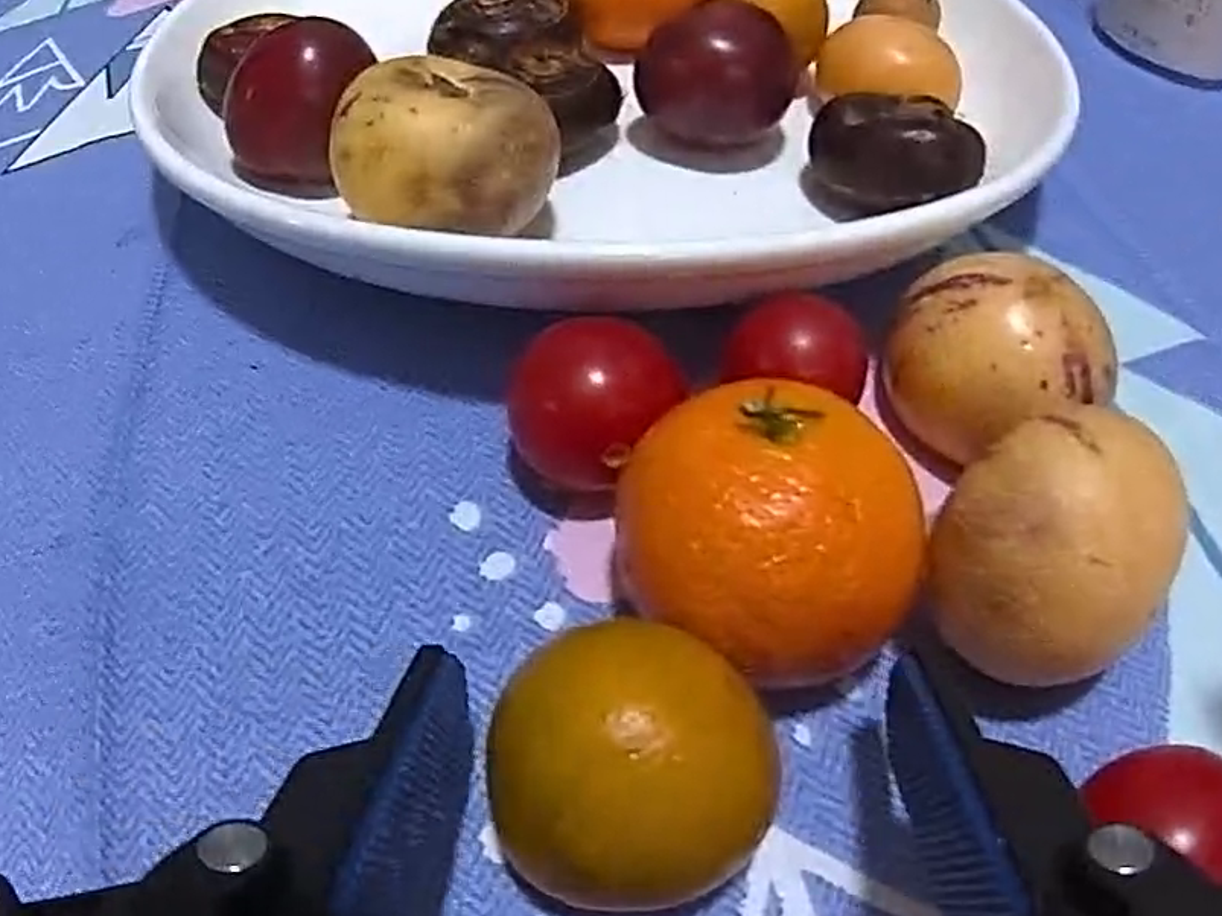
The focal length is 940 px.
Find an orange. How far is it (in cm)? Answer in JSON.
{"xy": [767, 515], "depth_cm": 12.0}
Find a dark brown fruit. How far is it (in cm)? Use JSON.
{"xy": [878, 151], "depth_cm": 19.4}
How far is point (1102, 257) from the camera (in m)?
0.23
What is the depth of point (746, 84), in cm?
20.5
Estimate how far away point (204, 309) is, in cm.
19.1
